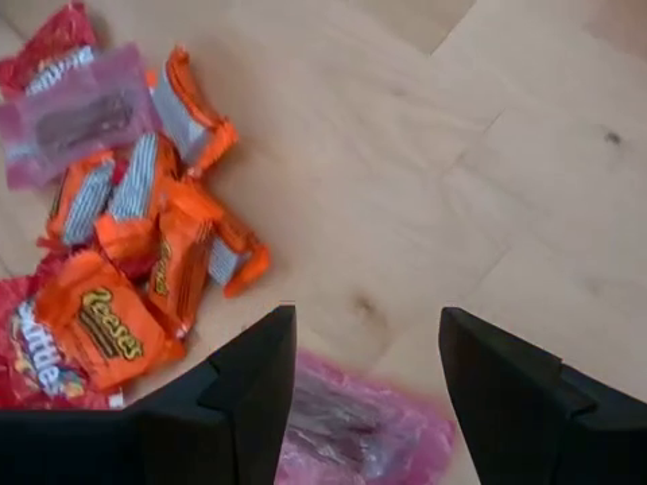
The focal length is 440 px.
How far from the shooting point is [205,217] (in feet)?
0.701

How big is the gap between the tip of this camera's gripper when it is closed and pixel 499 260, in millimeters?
111

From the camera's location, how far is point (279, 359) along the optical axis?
82mm

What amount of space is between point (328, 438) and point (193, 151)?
0.539 ft

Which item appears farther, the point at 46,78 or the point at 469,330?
the point at 46,78

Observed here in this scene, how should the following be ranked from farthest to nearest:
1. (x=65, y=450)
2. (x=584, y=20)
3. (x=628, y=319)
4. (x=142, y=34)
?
(x=142, y=34) → (x=584, y=20) → (x=628, y=319) → (x=65, y=450)

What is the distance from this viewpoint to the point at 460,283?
0.200 metres

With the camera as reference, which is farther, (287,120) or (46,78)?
(46,78)

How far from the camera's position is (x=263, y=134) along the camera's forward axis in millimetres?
244

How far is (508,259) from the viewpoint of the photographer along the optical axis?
195 millimetres

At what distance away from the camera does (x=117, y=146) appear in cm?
27.2

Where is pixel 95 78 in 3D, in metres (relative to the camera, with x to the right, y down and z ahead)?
(-0.145, -0.104, 0.277)

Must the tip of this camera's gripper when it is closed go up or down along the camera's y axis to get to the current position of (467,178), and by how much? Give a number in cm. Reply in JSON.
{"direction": "up", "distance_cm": 5.0}

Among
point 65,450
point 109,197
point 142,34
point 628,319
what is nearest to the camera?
point 65,450

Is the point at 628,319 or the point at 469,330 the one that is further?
the point at 628,319

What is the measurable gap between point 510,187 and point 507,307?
5.5cm

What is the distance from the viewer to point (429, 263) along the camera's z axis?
206 millimetres

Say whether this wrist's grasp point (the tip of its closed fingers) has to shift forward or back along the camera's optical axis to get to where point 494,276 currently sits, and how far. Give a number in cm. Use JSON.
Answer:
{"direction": "forward", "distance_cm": 8.7}

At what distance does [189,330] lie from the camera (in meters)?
0.241

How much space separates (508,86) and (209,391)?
20.2 centimetres

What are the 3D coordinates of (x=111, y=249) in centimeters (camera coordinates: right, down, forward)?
(-11.0, 0.4, 22.7)

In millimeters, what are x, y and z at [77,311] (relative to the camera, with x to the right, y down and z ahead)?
(-135, 38, 238)

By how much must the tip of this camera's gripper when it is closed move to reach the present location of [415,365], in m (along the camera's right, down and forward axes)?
(0.031, 0.038, 0.093)

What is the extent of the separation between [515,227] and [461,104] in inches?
2.59

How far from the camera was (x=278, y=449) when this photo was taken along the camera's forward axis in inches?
3.42

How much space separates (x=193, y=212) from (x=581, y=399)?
189 millimetres

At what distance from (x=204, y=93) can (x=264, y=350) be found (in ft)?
0.725
